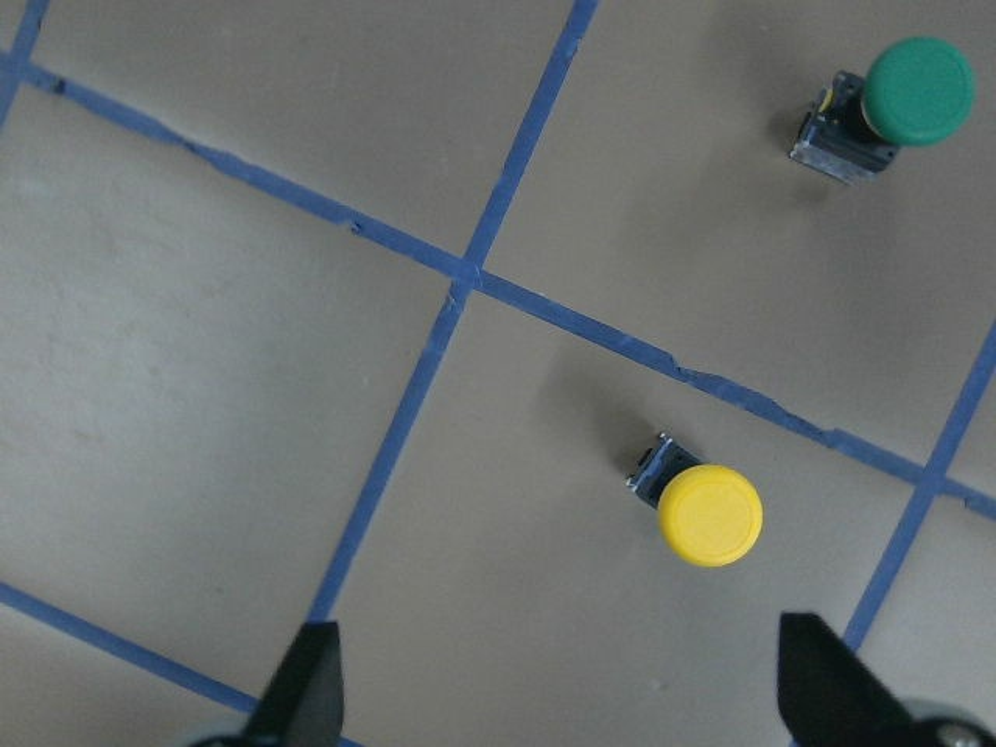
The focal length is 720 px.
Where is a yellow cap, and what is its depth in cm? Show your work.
Location: (710, 514)
Endpoints: (659, 515), (761, 515)
Span in pixels = 761 - 659 = 102 px
Physical span ≈ 3.9 cm
Distance = focal length · physical span / span in pixels = 720 · 3.9 / 102 = 27.5 cm
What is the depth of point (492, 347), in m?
0.34
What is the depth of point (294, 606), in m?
0.36
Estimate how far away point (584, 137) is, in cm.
33.5
